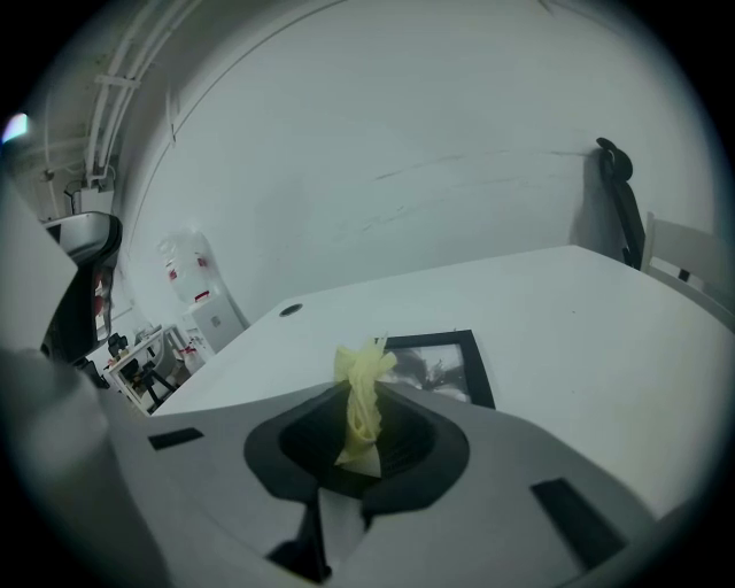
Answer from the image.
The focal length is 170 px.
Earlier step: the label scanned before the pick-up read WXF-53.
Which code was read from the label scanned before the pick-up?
WXF-53

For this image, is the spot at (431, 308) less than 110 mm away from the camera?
no

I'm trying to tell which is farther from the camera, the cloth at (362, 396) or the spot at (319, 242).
spot at (319, 242)

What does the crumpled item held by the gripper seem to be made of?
It seems to be made of thin, soft fabric or a similar flimsy sheet material.

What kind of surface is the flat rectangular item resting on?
A white tabletop

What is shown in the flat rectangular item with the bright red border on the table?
The border is black, not red, and inside it is a blurry grey-and-white image or reflection.

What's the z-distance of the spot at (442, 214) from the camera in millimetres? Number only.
572

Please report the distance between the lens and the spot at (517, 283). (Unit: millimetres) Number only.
234

